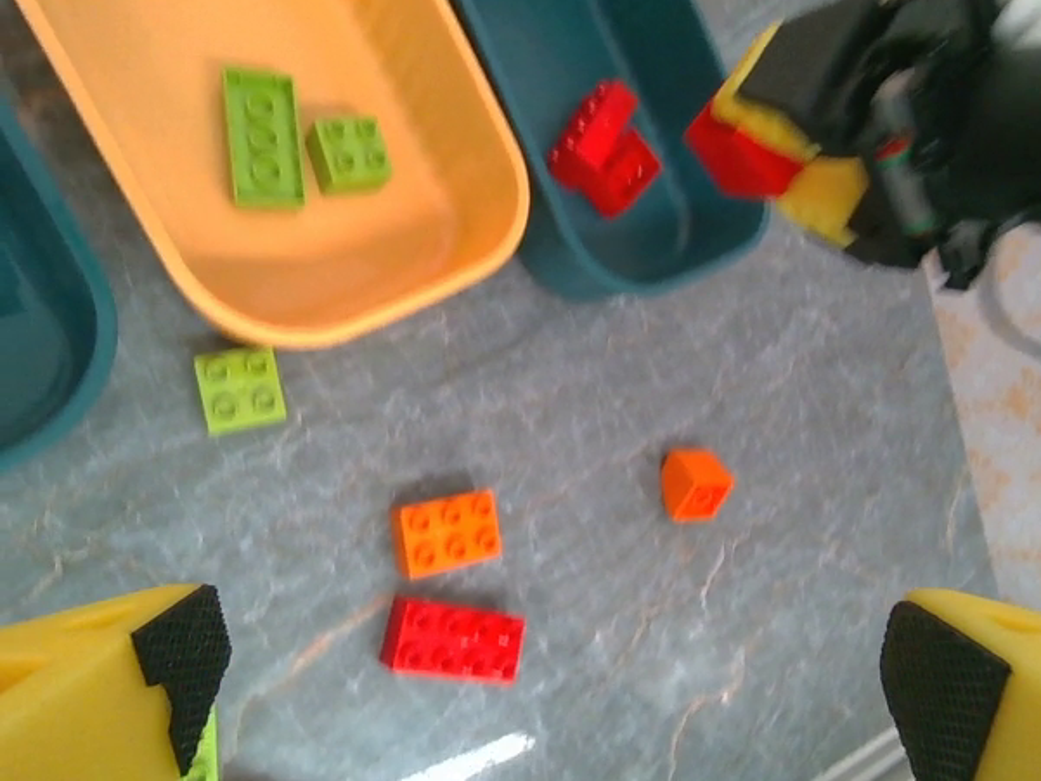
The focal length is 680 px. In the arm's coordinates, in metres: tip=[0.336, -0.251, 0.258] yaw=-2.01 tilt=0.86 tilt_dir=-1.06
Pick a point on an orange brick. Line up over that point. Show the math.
Orange brick: pixel (444, 534)
Going straight down, the gripper lands at: (249, 548)
Offset right in the picture ≈ 0.083 m
Offset up in the picture ≈ 0.005 m
Picture right, in the arm's axes = (cos(yaw), sin(yaw)) = (cos(-2.01), sin(-2.01)) = (-0.425, -0.905)
Picture up, in the arm's axes = (-sin(yaw), cos(yaw)) = (0.905, -0.425)
Move = offset right * picture right + offset up * picture up = 0.083 * (-0.425, -0.905) + 0.005 * (0.905, -0.425) = (-0.031, -0.077) m
New position = tip + move = (0.336, -0.251) + (-0.031, -0.077) = (0.305, -0.328) m
Distance to move = sqrt((-0.031)^2 + (-0.077)^2) = 0.083 m
Already lined up (within 0.02 m)? 0.083 >= 0.02, so no
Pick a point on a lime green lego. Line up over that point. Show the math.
Lime green lego: pixel (239, 381)
Going straight down, the gripper lands at: (249, 548)
Offset right in the picture ≈ -0.012 m
Offset up in the picture ≈ 0.071 m
Picture right, in the arm's axes = (cos(yaw), sin(yaw)) = (cos(-2.01), sin(-2.01)) = (-0.425, -0.905)
Picture up, in the arm's axes = (-sin(yaw), cos(yaw)) = (0.905, -0.425)
Move = offset right * picture right + offset up * picture up = -0.012 * (-0.425, -0.905) + 0.071 * (0.905, -0.425) = (0.069, -0.019) m
New position = tip + move = (0.336, -0.251) + (0.069, -0.019) = (0.405, -0.270) m
Distance to move = sqrt(0.069^2 + (-0.019)^2) = 0.072 m
Already lined up (within 0.02 m)? 0.072 >= 0.02, so no
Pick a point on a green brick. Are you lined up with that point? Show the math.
Green brick: pixel (349, 153)
Going straight down, the gripper lands at: (249, 548)
Offset right in the picture ≈ 0.026 m
Offset up in the picture ≈ 0.182 m
Picture right, in the arm's axes = (cos(yaw), sin(yaw)) = (cos(-2.01), sin(-2.01)) = (-0.425, -0.905)
Picture up, in the arm's axes = (-sin(yaw), cos(yaw)) = (0.905, -0.425)
Move = offset right * picture right + offset up * picture up = 0.026 * (-0.425, -0.905) + 0.182 * (0.905, -0.425) = (0.154, -0.101) m
New position = tip + move = (0.336, -0.251) + (0.154, -0.101) = (0.490, -0.352) m
Distance to move = sqrt(0.154^2 + (-0.101)^2) = 0.184 m
Lined up (within 0.02 m)? 0.184 >= 0.02, so no
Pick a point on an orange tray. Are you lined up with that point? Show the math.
Orange tray: pixel (141, 28)
Going straight down, the gripper lands at: (249, 548)
Offset right in the picture ≈ -0.065 m
Offset up in the picture ≈ 0.232 m
Picture right, in the arm's axes = (cos(yaw), sin(yaw)) = (cos(-2.01), sin(-2.01)) = (-0.425, -0.905)
Picture up, in the arm's axes = (-sin(yaw), cos(yaw)) = (0.905, -0.425)
Move = offset right * picture right + offset up * picture up = -0.065 * (-0.425, -0.905) + 0.232 * (0.905, -0.425) = (0.238, -0.040) m
New position = tip + move = (0.336, -0.251) + (0.238, -0.040) = (0.574, -0.291) m
Distance to move = sqrt(0.238^2 + (-0.040)^2) = 0.241 m
Lined up (within 0.02 m)? 0.241 >= 0.02, so no
